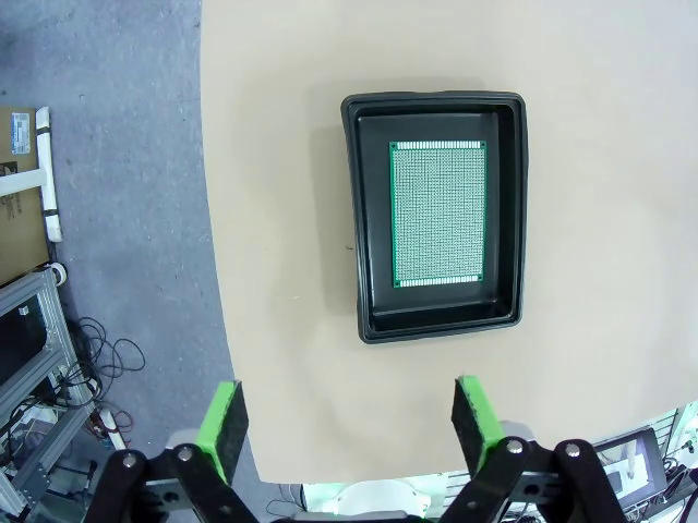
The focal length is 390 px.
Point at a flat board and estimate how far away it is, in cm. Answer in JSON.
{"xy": [438, 214], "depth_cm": 31.2}
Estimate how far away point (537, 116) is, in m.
0.290
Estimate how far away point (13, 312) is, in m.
0.943
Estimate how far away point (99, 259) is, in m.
1.210
